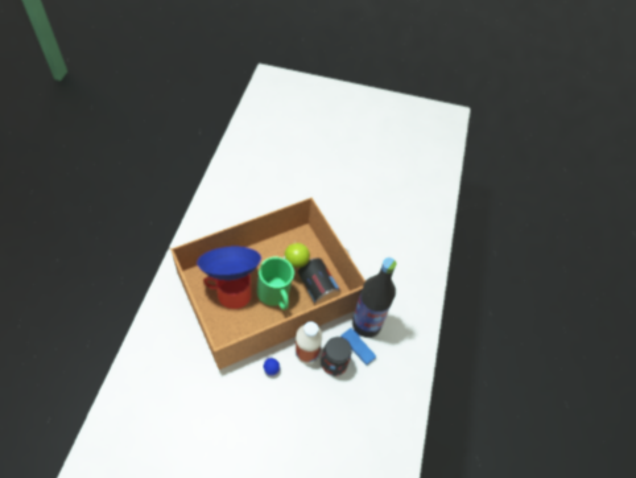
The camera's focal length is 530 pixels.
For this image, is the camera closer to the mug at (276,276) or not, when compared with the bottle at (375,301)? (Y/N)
N.
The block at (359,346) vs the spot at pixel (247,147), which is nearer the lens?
The block at (359,346).
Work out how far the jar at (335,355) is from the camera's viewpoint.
About 1.21 m.
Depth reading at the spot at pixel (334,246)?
About 1.40 m.
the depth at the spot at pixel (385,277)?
About 1.14 m.
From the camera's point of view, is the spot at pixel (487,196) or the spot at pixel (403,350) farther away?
The spot at pixel (487,196).
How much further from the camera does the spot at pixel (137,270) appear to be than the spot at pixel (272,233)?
About 0.89 m.
